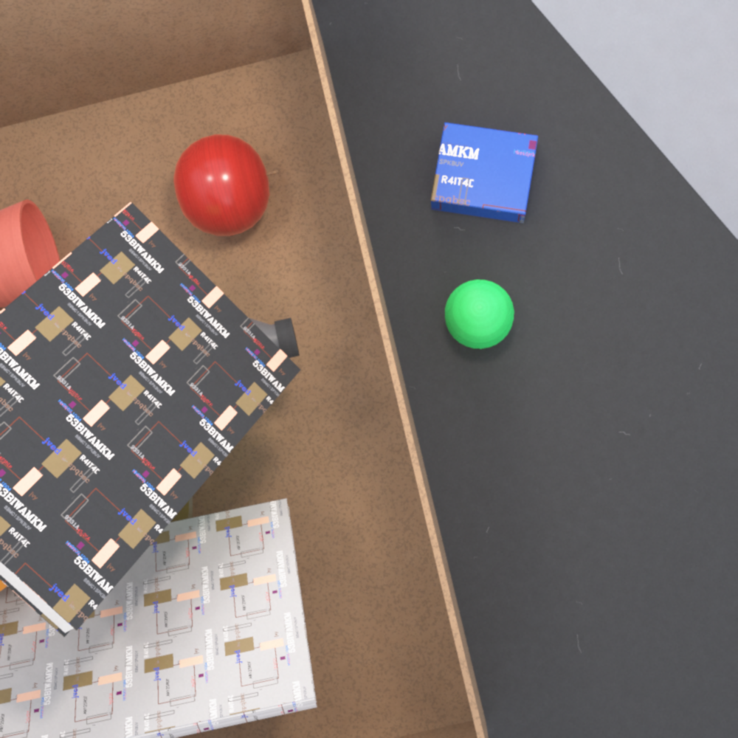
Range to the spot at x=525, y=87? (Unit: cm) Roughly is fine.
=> 96 cm.
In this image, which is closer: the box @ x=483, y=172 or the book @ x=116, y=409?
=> The book.
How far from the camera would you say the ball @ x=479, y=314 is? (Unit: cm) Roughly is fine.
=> 88 cm.
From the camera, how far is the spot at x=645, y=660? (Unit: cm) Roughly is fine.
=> 88 cm.
